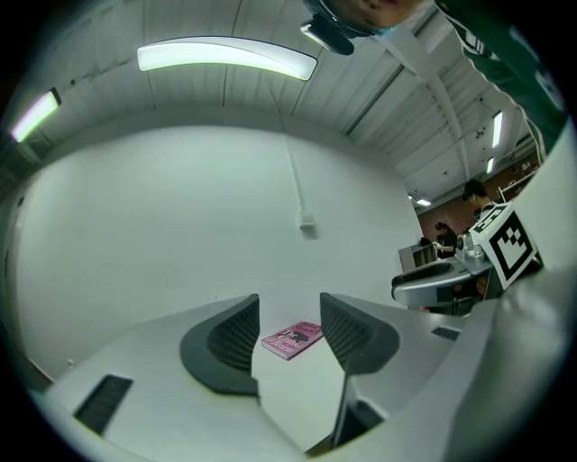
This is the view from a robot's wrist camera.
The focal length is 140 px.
3D distance between the spot at (407, 153) and the spot at (319, 181):
220.0 centimetres.
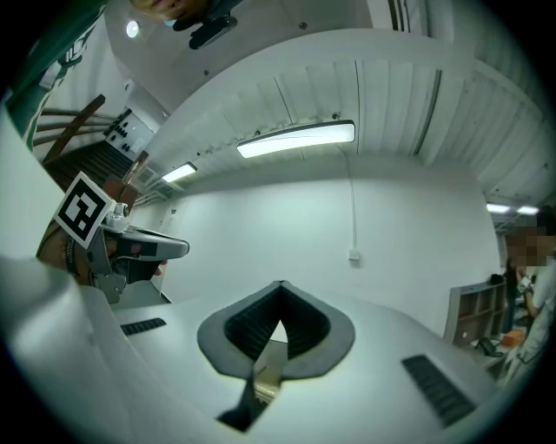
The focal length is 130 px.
3D distance between the spot at (214, 216) and the spot at (397, 166):
249.0 centimetres.
